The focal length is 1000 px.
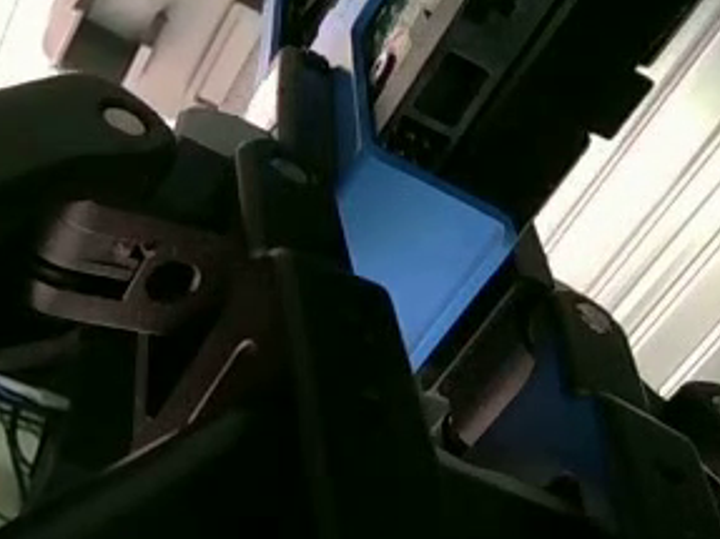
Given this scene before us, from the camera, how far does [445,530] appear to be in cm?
7.8

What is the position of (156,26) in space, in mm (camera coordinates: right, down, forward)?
(-94, -113, 453)

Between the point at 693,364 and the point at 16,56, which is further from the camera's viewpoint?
the point at 693,364

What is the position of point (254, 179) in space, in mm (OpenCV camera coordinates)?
(-12, -10, 112)

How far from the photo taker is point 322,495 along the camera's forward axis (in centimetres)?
7.5

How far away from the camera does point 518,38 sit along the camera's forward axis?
12.7cm

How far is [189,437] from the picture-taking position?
0.082m

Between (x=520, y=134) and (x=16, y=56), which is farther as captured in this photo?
(x=16, y=56)

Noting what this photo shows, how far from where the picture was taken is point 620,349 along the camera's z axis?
0.128 meters

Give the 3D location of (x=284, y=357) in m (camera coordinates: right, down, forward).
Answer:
(-0.007, 0.008, 0.088)

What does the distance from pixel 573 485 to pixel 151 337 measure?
0.157 feet

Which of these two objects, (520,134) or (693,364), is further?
(693,364)

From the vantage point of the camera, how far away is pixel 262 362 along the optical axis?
0.091 metres

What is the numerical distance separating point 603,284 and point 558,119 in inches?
17.16

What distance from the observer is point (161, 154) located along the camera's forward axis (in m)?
0.108

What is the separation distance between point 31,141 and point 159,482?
0.131 feet

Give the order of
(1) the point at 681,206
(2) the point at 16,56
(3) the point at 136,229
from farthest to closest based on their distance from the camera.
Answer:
1. (1) the point at 681,206
2. (2) the point at 16,56
3. (3) the point at 136,229

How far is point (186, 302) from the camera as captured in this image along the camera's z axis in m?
0.110

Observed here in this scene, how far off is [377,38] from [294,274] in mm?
72

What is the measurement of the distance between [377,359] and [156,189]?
0.035m

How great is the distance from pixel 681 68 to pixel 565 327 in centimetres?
39.6

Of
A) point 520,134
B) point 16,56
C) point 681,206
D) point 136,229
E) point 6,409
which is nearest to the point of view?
point 136,229

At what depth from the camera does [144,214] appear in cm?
10.4
